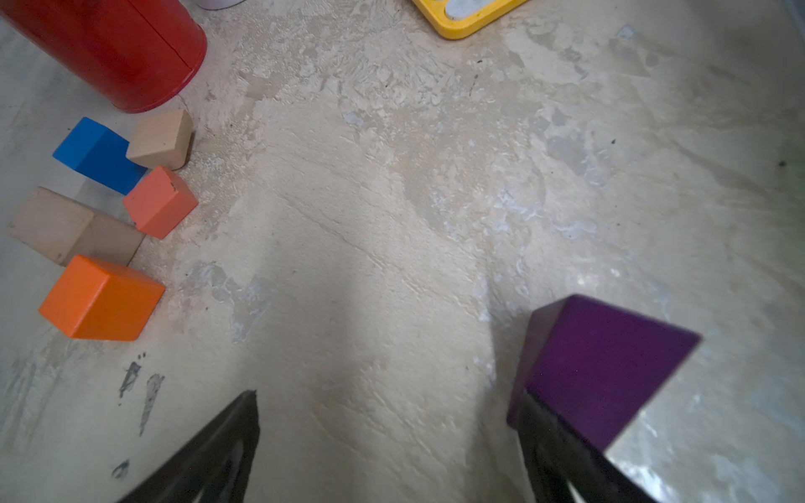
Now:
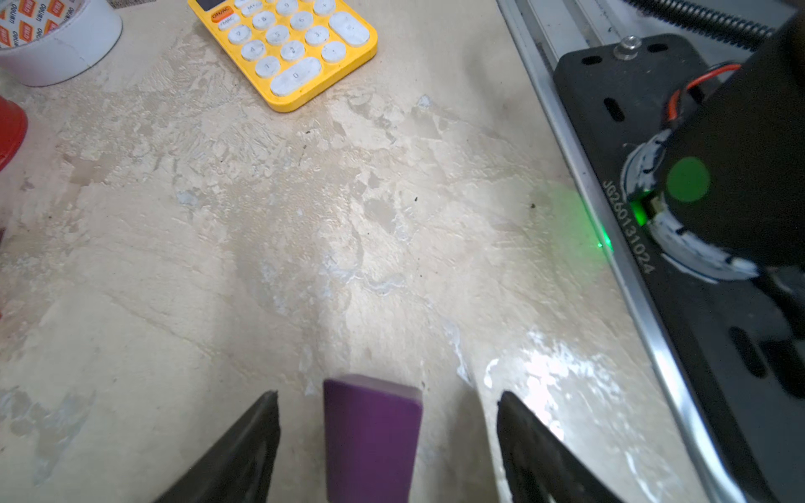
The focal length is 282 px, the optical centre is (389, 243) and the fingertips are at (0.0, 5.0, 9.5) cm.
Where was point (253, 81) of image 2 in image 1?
[425, 5]
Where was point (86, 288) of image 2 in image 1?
[265, 189]
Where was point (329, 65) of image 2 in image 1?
out of view
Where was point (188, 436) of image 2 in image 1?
[363, 332]
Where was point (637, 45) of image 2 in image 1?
out of view
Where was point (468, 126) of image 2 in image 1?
[688, 64]
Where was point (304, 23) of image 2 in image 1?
out of view
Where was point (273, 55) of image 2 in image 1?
out of view
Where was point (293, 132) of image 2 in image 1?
[463, 60]
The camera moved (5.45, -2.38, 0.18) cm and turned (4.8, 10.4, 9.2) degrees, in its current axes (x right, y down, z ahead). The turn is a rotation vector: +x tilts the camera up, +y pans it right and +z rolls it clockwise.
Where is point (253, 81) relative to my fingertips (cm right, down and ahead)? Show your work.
In image 1: (425, 5)
Lens distortion: small
Corrected for the turn = (425, 5) rotated by (-4.8, -10.4, -9.2) degrees = (339, 43)
Shift in x = 339 - 253 = 86 px
Pixels from centre = 339 - 389 = -50 px
Depth = (focal length * move right - pixels from centre * move ahead) / shift = (282 * 5.45 - (-50) * 0.18) / 86 = (1536.9 - (-9)) / 86 = 1545.9 / 86 = 18.0 cm
Right of the camera ≈ -8.6 cm
Down from the camera ≈ -9.7 cm
Offset = (right, down, depth) - fingertips = (-8.6, -9.7, 18.0) - (0.0, 5.0, 9.5) = (-8.6, -14.7, 8.5) cm
Between the fingers? no
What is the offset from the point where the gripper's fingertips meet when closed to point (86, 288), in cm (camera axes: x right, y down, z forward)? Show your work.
In image 1: (265, 189)
Lens distortion: small
Corrected for the turn = (265, 189) rotated by (-4.8, -10.4, -9.2) degrees = (194, 235)
Shift in x = 194 - 86 = 108 px
Pixels from centre = 194 - 389 = -195 px
Depth = (focal length * move right - pixels from centre * move ahead) / shift = (282 * 5.45 - (-195) * 0.18) / 108 = (1536.9 - (-35.1)) / 108 = 1572 / 108 = 14.6 cm
Right of the camera = (x - centre x) * depth / focal length = (86 - 389) * 14.6 / 282 = -15.7 cm
Down from the camera = (y - centre y) * depth / focal length = (288 - 243) * 14.6 / 282 = 2.3 cm
Offset = (right, down, depth) - fingertips = (-15.7, 2.3, 14.6) - (0.0, 5.0, 9.5) = (-15.7, -2.7, 5.1) cm
Between the fingers? no
